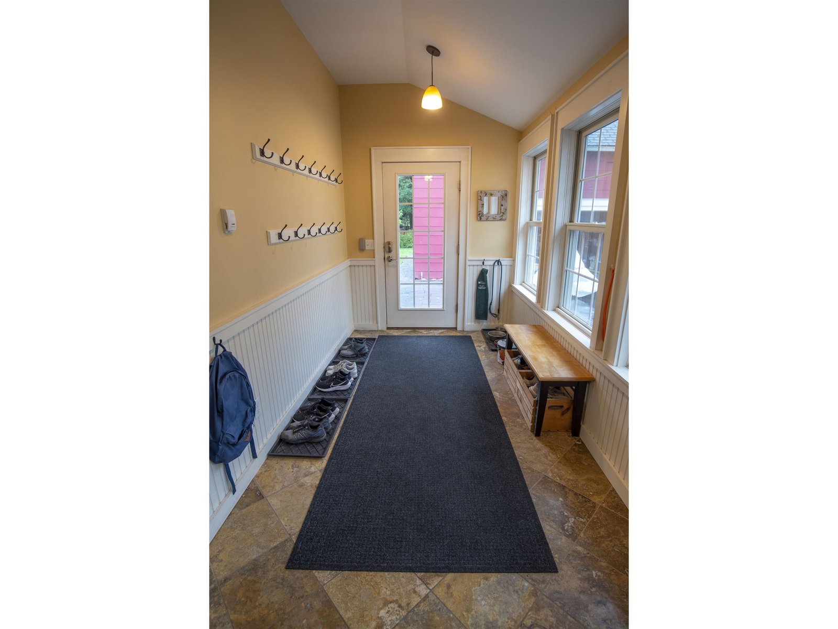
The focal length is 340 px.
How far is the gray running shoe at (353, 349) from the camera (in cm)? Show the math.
Edge pixels: (339, 351), (368, 351)
Physical span across the line of sight ≈ 29.2 cm
Span in pixels = 368 - 339 = 29 px
Depth = focal length * physical span / span in pixels = 340 * 29.2 / 29 = 342.3 cm
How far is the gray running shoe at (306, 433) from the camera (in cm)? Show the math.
Edge pixels: (280, 434), (326, 431)
Physical span across the line of sight ≈ 28.4 cm
Span in pixels = sqrt((326 - 280)^2 + (434 - 431)^2) = 46 px
Depth = focal length * physical span / span in pixels = 340 * 28.4 / 46 = 209.9 cm
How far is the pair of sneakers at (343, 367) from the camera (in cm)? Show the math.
Edge pixels: (326, 369), (357, 373)
Physical span across the line of sight ≈ 27.6 cm
Span in pixels = sqrt((357 - 326)^2 + (373 - 369)^2) = 31 px
Depth = focal length * physical span / span in pixels = 340 * 27.6 / 31 = 302.7 cm
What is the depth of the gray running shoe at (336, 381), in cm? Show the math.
Edge pixels: (315, 384), (353, 379)
Physical span across the line of sight ≈ 30.9 cm
Span in pixels = sqrt((353 - 315)^2 + (384 - 379)^2) = 38 px
Depth = focal length * physical span / span in pixels = 340 * 30.9 / 38 = 276.5 cm
